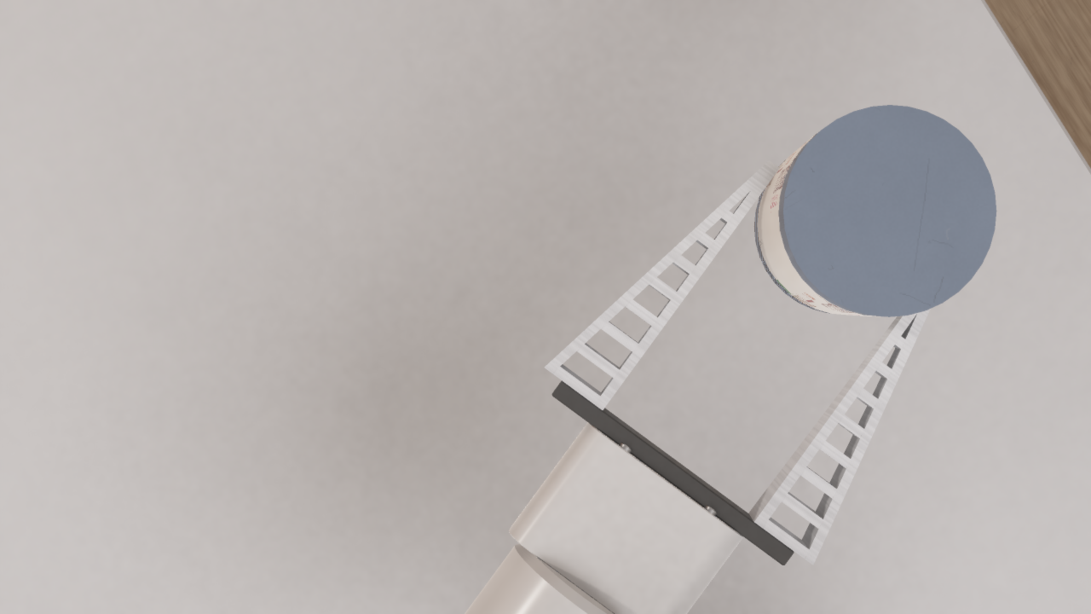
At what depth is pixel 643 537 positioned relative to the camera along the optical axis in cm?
58.5

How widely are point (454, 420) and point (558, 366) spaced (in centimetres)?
24.0

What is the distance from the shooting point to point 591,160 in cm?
82.7

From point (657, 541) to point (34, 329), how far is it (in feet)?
1.227

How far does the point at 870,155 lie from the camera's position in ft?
1.698

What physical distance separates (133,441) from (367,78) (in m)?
0.197

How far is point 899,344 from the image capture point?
589 millimetres

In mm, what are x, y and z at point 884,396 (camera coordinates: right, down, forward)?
(110, 29, 588)

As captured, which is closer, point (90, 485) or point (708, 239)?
point (708, 239)

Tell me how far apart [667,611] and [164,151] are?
1.222ft

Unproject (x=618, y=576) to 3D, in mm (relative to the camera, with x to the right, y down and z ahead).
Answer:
(23, 87, 586)

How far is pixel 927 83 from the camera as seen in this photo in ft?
2.693

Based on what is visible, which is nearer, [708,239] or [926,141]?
[926,141]

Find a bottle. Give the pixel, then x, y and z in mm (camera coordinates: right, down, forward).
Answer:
[877,215], at (94, -26, 518)

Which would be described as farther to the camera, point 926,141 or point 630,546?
point 630,546

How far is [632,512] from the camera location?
58.6 cm

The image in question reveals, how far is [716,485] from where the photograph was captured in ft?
2.667

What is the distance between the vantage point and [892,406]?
811mm
